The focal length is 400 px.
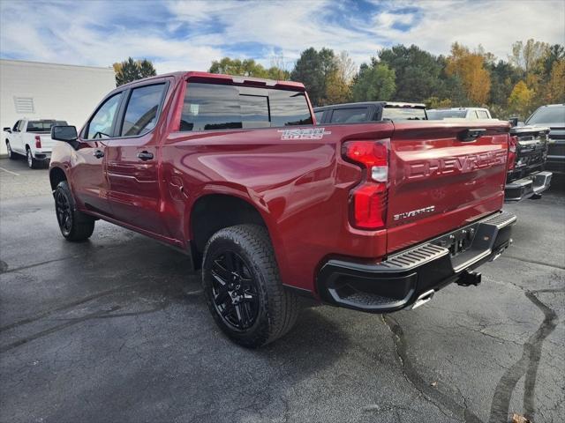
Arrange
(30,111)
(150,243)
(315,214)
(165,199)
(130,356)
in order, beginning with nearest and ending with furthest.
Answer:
(315,214)
(130,356)
(165,199)
(150,243)
(30,111)

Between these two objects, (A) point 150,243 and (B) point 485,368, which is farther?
(A) point 150,243

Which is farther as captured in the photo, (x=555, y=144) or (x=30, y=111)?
(x=30, y=111)

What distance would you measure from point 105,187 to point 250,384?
274cm

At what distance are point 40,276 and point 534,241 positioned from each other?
5978mm

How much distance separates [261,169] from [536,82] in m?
67.8

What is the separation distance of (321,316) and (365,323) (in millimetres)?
352

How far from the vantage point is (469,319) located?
3236mm

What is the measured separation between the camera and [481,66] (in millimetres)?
65812

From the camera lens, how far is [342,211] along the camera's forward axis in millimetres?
2082

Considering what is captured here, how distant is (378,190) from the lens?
2018 millimetres

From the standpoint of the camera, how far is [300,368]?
2.62 meters

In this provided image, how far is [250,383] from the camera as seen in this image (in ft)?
8.11

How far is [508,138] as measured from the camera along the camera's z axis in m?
3.10

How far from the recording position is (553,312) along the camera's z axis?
3.34 metres

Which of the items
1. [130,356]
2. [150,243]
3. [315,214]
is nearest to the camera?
[315,214]

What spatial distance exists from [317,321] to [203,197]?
1.33 metres

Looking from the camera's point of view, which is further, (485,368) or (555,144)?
(555,144)

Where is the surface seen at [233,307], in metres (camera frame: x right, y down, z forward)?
(-0.35, 0.68, 2.89)

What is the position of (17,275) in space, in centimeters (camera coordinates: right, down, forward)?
(-284, 69, 433)

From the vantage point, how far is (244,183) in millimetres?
2576

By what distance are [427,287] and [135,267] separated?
3.38 m

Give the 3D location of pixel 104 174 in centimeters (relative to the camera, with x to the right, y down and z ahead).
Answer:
(-183, -39, 417)
